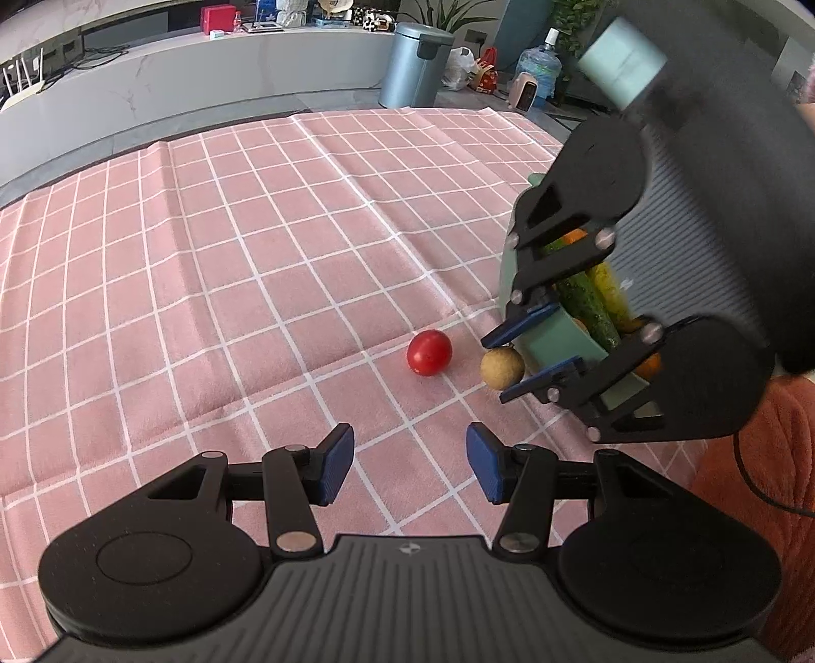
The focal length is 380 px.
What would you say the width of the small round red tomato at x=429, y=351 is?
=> 0.029 m
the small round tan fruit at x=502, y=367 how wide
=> 0.026 m
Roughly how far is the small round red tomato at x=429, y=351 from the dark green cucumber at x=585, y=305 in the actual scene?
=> 0.116 m
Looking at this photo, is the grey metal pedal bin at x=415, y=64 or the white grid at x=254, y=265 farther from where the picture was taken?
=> the grey metal pedal bin
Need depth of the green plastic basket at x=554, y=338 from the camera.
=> 0.194 m
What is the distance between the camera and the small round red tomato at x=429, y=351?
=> 0.223 m
